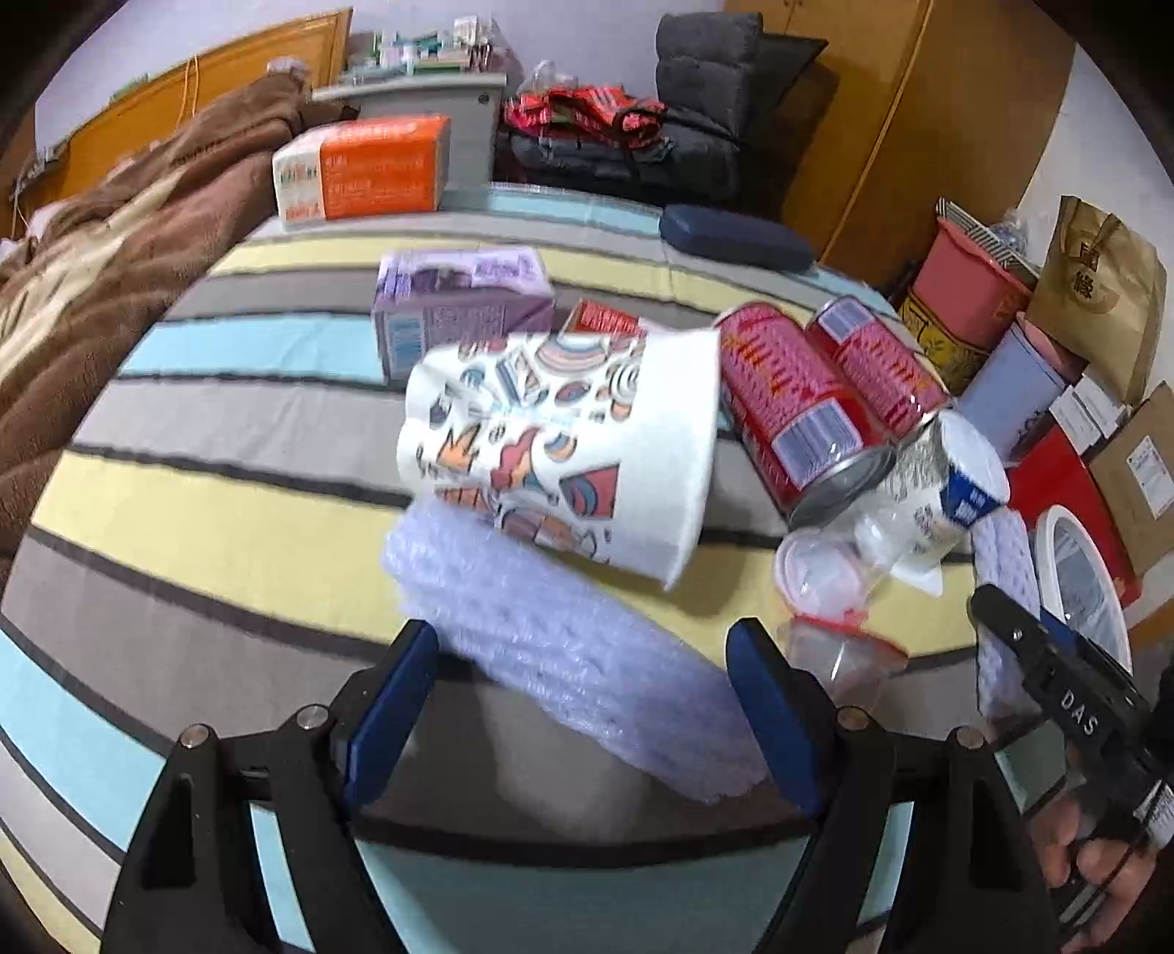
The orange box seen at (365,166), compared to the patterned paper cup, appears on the left side in the image.
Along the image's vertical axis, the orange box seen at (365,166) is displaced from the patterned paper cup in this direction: up.
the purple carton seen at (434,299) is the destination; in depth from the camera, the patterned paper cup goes farther
